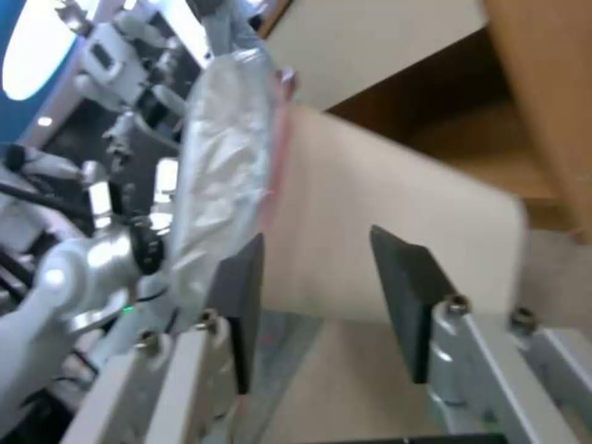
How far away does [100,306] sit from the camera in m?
0.40

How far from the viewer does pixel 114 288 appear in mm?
395

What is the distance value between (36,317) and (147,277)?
132mm

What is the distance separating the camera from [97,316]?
15.53 inches

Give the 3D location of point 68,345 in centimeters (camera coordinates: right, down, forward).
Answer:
(-31.2, 12.5, 40.4)

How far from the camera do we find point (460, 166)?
0.56 meters

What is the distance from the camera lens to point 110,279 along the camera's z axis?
1.278 ft

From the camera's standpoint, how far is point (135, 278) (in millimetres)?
402

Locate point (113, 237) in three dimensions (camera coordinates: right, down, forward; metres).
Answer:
(-0.243, 0.014, 0.395)

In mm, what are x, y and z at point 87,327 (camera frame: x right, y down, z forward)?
(-275, 103, 391)

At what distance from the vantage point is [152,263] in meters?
0.40

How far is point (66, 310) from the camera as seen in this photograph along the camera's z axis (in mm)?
379

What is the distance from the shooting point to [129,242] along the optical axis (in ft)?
1.29
